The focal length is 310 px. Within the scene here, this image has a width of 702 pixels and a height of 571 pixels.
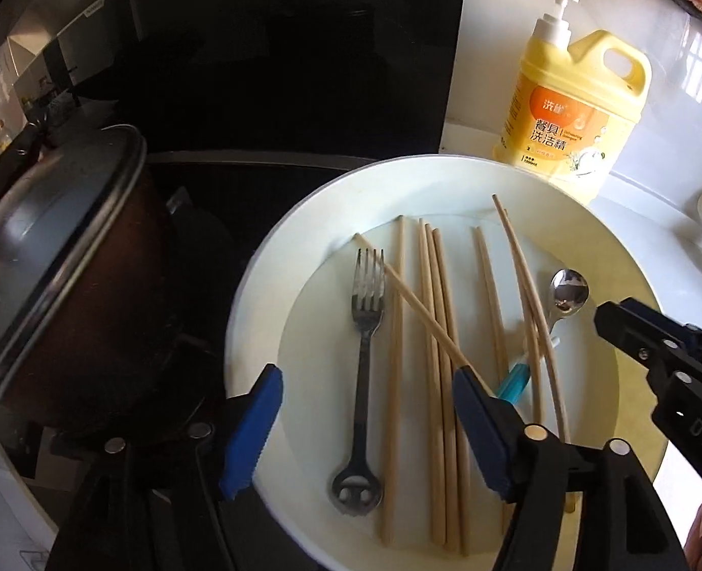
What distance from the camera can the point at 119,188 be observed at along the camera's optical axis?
0.099 metres

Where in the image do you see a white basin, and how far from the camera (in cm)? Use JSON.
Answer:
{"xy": [247, 336], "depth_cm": 15.3}

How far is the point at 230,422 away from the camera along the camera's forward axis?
80 mm

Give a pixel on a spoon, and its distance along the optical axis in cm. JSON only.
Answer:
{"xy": [568, 291], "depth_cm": 19.8}

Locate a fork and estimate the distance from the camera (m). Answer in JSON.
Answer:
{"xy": [366, 336], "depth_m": 0.200}

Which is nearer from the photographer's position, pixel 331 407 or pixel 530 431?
pixel 530 431

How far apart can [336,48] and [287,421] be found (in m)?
0.306

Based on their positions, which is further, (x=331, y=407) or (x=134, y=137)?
(x=331, y=407)

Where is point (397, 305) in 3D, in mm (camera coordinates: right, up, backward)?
(32, -14, -211)

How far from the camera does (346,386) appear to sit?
0.183 m

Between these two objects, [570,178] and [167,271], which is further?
[570,178]

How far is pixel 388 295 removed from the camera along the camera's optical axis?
0.708 feet

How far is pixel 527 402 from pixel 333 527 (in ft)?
0.465

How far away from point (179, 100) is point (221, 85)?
7.6cm

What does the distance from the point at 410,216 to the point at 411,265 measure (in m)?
0.050

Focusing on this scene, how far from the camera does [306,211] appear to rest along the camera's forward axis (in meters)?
0.194

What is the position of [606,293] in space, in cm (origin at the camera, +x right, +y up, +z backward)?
(21.1, -0.6, -19.4)

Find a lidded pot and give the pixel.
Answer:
(49, 276)

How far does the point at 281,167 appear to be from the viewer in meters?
0.345

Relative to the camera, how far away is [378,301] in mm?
213

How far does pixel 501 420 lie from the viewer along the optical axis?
0.077 meters
